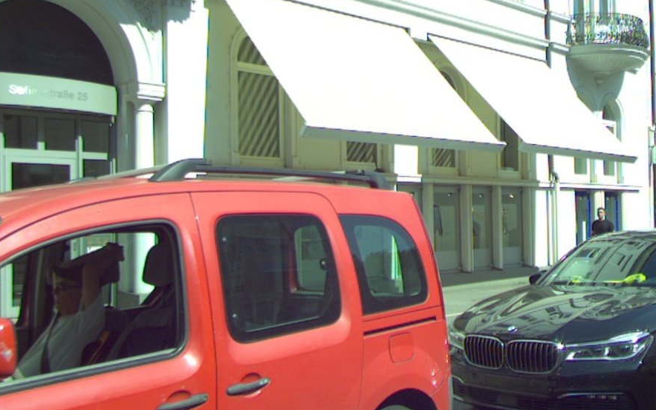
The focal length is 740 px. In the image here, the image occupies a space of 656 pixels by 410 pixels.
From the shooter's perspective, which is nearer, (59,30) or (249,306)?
(249,306)

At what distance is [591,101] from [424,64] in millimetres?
7936

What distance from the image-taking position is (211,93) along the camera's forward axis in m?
11.7

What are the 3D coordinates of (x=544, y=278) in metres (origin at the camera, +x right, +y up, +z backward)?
(2.01, -0.66, -6.77)

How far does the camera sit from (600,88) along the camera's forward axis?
19.6 metres

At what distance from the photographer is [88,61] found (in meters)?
11.0

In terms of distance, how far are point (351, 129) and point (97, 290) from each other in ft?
22.6

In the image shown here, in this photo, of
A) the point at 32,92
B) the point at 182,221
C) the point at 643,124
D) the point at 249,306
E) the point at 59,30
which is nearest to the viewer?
the point at 182,221

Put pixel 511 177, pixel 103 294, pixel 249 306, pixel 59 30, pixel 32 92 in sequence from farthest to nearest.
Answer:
1. pixel 511 177
2. pixel 59 30
3. pixel 32 92
4. pixel 249 306
5. pixel 103 294

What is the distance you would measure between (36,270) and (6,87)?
6624 mm

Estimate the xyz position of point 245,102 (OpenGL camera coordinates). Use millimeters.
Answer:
(-1456, 1735, -13085)

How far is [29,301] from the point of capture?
408 cm

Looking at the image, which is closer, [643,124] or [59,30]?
[59,30]

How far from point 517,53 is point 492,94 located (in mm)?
3427

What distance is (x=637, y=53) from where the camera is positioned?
1866 cm

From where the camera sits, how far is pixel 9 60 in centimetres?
1023

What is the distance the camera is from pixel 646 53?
19.0 m

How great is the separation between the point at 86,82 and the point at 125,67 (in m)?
0.64

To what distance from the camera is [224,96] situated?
38.7 ft

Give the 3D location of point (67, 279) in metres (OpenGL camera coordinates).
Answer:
(-1.33, -0.37, -3.82)

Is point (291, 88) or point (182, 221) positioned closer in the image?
point (182, 221)

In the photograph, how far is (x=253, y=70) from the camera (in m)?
12.4

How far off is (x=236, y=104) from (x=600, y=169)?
11.5m
